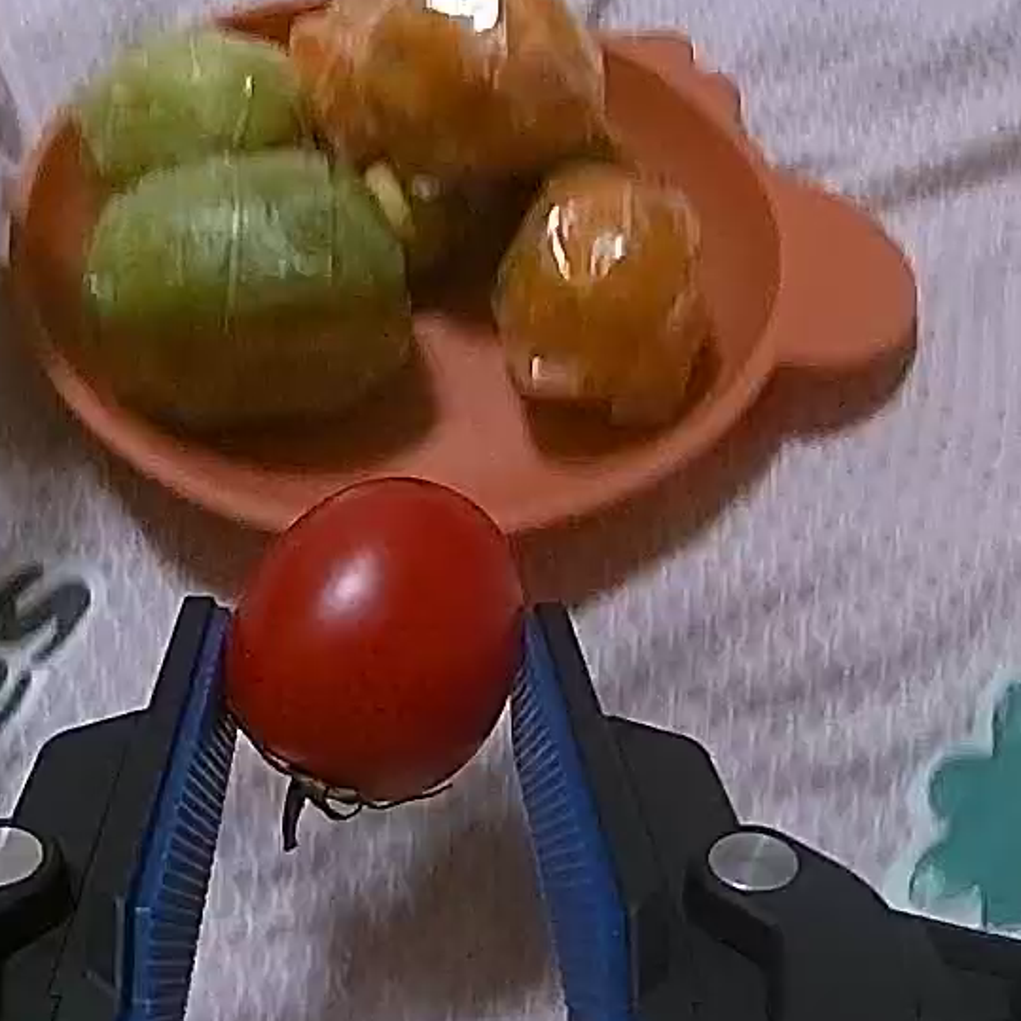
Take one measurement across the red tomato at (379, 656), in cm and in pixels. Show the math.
Real span ≈ 3.1 cm
Endpoints: (325, 498), (427, 796)
Span in the image = √((427 - 325)² + (796 - 498)²) = 315 px
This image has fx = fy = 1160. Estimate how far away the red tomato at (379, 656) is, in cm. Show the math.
Depth = focal length · real span / span in the image = 1160 · 3.1 / 315 = 11.4 cm
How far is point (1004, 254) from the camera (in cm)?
19.1
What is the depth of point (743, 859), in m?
0.074
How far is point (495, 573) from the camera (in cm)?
11.1
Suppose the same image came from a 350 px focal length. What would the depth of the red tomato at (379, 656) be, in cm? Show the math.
Depth = focal length · real span / span in the image = 350 · 3.1 / 315 = 3.4 cm
